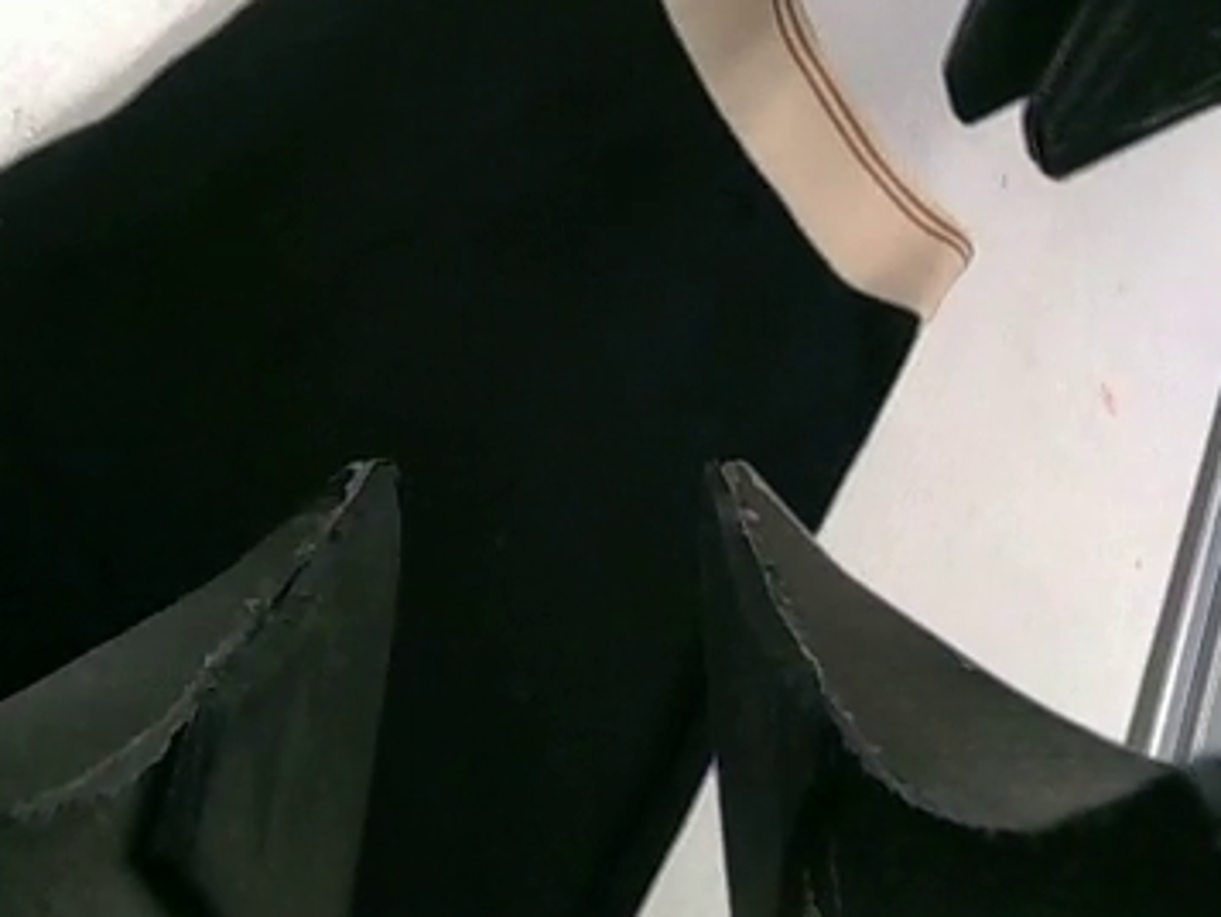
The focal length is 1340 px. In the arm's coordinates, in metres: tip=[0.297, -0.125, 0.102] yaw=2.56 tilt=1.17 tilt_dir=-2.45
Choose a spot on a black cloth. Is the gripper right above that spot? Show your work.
Black cloth: at (442, 220)
Going straight down, the gripper lands at: (255, 523)
Error right in the picture ~ 0.030 m
Error up in the picture ~ 0.056 m
Picture right, in the arm's axes = (cos(yaw), sin(yaw)) = (cos(2.56), sin(2.56)) = (-0.836, 0.549)
Picture up, in the arm's axes = (-sin(yaw), cos(yaw)) = (-0.549, -0.836)
Move = error right * picture right + error up * picture up = 0.030 * (-0.836, 0.549) + 0.056 * (-0.549, -0.836) = (-0.056, -0.030) m
Goal = tip + move = (0.297, -0.125) + (-0.056, -0.030) = (0.241, -0.155) m
Length of the move = sqrt((-0.056)**2 + (-0.030)**2) = 0.064 m
Lined up (within 0.02 m)? 0.064 >= 0.02, so no
